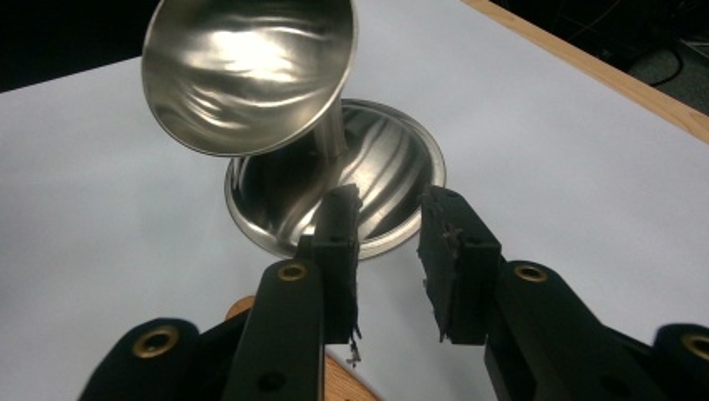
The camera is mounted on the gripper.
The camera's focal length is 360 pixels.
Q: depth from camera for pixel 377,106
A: About 0.286 metres
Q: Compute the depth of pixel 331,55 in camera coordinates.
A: About 0.191 metres
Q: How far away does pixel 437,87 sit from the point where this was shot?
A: About 0.302 metres
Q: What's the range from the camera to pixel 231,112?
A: About 0.196 metres
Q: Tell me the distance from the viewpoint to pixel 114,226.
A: About 0.232 metres
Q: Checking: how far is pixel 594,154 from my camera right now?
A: About 0.247 metres
